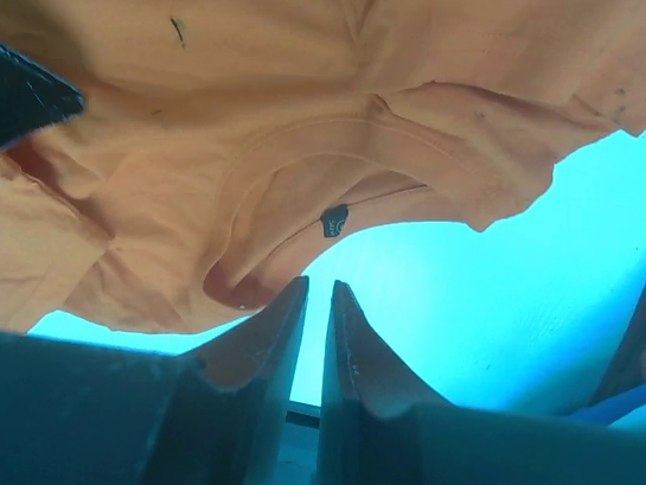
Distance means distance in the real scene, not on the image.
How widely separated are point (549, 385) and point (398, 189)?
19.9 cm

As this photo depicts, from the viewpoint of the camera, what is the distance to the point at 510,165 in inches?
8.88

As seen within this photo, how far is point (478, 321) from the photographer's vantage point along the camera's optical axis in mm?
298

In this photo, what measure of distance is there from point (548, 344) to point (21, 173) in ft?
1.102

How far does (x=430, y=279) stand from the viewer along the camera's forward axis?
11.06 inches

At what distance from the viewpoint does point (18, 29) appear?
0.208 meters

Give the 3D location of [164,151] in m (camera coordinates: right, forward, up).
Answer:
(-0.084, 0.241, 0.048)

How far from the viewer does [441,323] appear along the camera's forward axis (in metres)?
0.302

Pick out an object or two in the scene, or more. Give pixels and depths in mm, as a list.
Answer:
- collar (293, 145): 234 mm

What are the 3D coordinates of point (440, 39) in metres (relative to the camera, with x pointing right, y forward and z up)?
(0.050, 0.196, 0.087)

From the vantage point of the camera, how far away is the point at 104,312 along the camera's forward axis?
319 millimetres

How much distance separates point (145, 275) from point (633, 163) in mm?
283

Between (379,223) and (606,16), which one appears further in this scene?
(379,223)

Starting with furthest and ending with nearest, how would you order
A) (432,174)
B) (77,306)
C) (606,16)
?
(77,306) → (432,174) → (606,16)

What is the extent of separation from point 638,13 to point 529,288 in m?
0.152

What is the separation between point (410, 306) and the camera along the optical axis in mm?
296

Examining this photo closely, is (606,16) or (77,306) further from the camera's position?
(77,306)

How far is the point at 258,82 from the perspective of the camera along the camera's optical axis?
0.215 m
